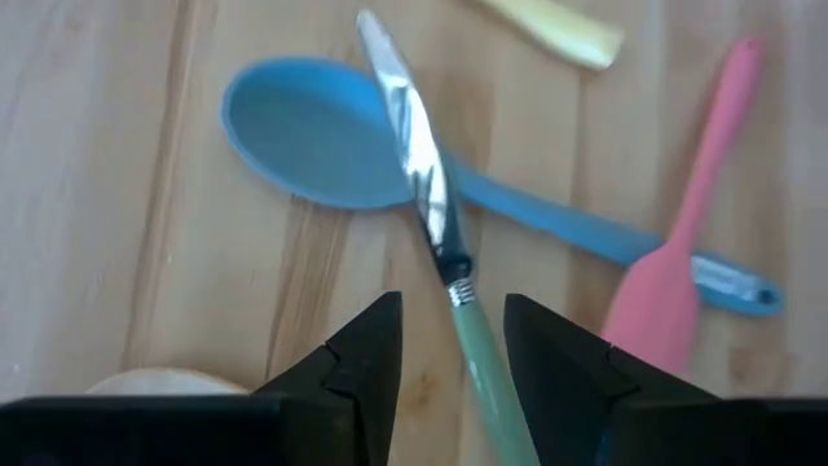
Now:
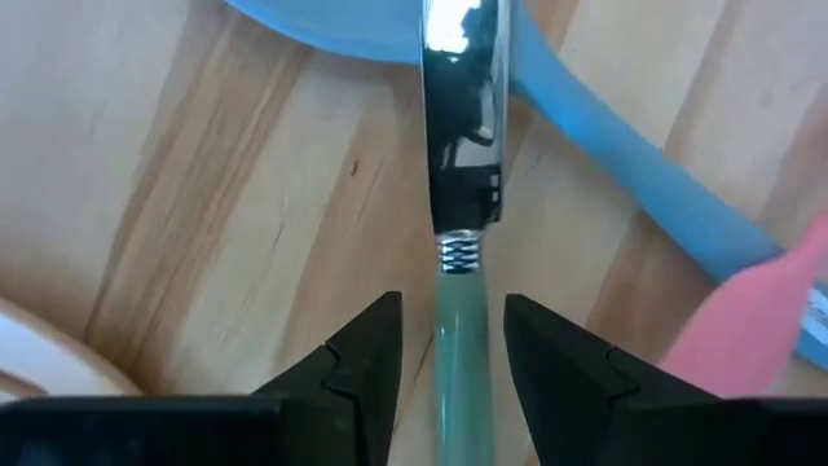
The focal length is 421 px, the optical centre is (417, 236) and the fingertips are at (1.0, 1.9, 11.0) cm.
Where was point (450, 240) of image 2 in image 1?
[453, 286]
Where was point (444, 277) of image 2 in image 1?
[457, 312]
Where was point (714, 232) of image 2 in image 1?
[618, 243]
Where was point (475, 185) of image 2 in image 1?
[458, 253]
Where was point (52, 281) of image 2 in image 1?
[240, 360]
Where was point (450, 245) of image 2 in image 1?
[454, 289]
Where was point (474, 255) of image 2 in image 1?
[470, 291]
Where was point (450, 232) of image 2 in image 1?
[453, 282]
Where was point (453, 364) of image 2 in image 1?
[485, 381]
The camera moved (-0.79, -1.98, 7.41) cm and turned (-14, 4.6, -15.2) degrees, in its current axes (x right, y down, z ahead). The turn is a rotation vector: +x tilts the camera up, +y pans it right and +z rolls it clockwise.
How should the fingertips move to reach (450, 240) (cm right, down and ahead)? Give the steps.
Same point in image 1: (453, 286)
Lens distortion: small
With the camera's turn undone = (453, 286) rotated by (14, -4.6, 15.2) degrees = (419, 187)
Parallax in y = 187 - 240 = -53 px
Pixels from centre = 187 - 236 = -49 px
Depth = (focal length * move down - pixels from centre * move ahead) / parallax = (421 * (-1.98) - (-49) * 7.41) / (-53) = (-833.58 - (-363.09)) / (-53) = -470.49 / (-53) = 8.9 cm
Right of the camera = (x - centre x) * depth / focal length = (450 - 417) * 8.9 / 421 = 0.7 cm
Down from the camera = (y - centre y) * depth / focal length = (240 - 236) * 8.9 / 421 = 0.1 cm
Offset = (right, down, depth) - fingertips = (0.7, 0.1, 8.9) - (1.0, 1.9, 11.0) = (-0.3, -1.8, -2.1) cm
If I closed now, would that point be between the fingertips? no
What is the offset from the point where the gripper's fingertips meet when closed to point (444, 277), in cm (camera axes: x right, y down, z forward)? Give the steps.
Same point in image 1: (457, 312)
Lens distortion: small
With the camera's turn undone = (457, 312) rotated by (14, -4.6, 15.2) degrees = (416, 213)
Parallax in y = 213 - 277 = -64 px
Pixels from centre = 213 - 236 = -23 px
Depth = (focal length * move down - pixels from centre * move ahead) / parallax = (421 * (-1.98) - (-23) * 7.41) / (-64) = (-833.58 - (-170.43)) / (-64) = -663.15 / (-64) = 10.4 cm
Right of the camera = (x - centre x) * depth / focal length = (444 - 417) * 10.4 / 421 = 0.7 cm
Down from the camera = (y - centre y) * depth / focal length = (277 - 236) * 10.4 / 421 = 1.0 cm
Offset = (right, down, depth) - fingertips = (0.7, 1.0, 10.4) - (1.0, 1.9, 11.0) = (-0.3, -0.9, -0.6) cm
If I closed now, would that point be between the fingertips? maybe
